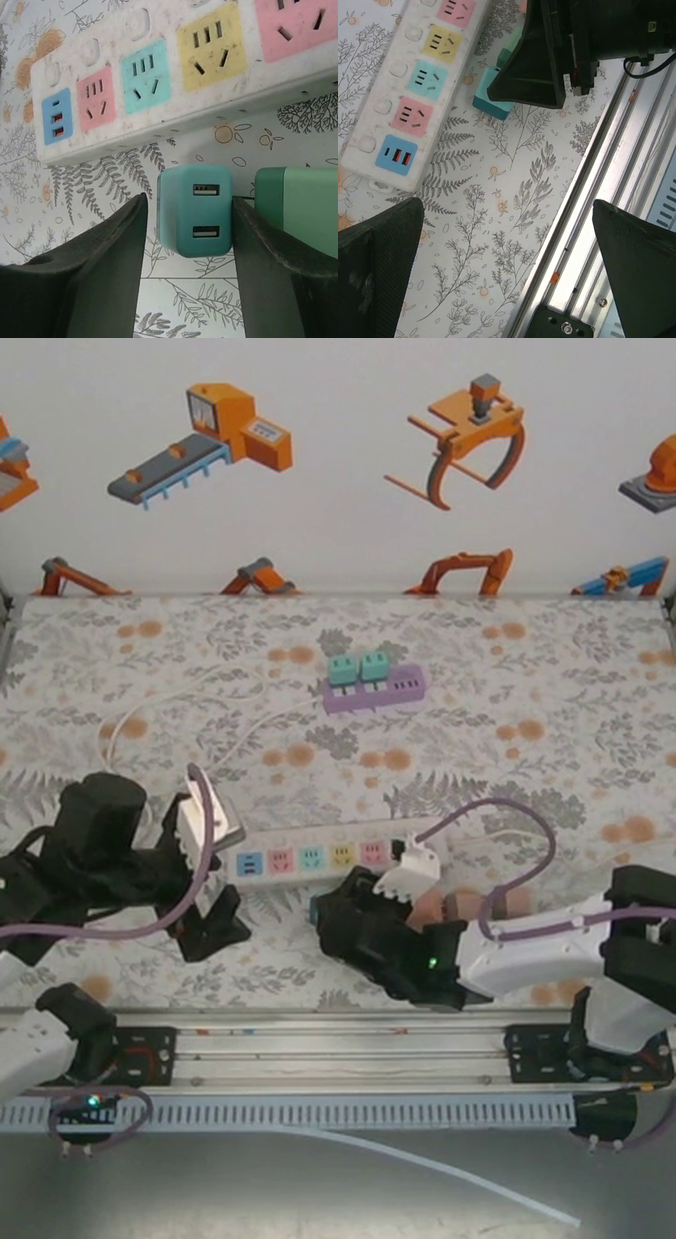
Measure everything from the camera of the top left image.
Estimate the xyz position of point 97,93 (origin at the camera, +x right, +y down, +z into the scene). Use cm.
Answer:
(-4.3, -4.6, 19.6)

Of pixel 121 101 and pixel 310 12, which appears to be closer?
pixel 310 12

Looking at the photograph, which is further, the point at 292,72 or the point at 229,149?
the point at 229,149

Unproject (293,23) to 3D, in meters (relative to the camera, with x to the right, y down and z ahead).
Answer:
(0.049, -0.058, 0.120)

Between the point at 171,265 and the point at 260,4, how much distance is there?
0.496 ft

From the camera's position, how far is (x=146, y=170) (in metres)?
0.211

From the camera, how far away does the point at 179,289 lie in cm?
19.4

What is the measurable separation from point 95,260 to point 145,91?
0.114m

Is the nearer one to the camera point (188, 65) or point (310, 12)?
point (310, 12)

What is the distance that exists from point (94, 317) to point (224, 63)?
11.3 cm

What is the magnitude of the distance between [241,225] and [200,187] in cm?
3.0

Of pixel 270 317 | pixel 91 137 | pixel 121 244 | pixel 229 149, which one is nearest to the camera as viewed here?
pixel 270 317

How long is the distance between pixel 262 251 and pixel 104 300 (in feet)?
0.139

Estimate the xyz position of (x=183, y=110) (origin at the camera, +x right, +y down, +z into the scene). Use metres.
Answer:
(0.007, -0.029, 0.155)

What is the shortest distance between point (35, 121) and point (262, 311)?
0.213m

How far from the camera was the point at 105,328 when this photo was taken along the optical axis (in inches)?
3.19

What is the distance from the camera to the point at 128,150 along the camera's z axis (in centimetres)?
21.8

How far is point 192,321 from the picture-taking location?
0.188m

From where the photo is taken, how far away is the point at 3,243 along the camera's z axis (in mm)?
339

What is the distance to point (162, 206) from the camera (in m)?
0.156

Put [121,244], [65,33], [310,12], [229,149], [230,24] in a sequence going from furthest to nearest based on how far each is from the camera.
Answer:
[65,33]
[229,149]
[230,24]
[310,12]
[121,244]

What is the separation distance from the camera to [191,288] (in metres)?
0.189

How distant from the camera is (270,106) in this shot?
0.146 m
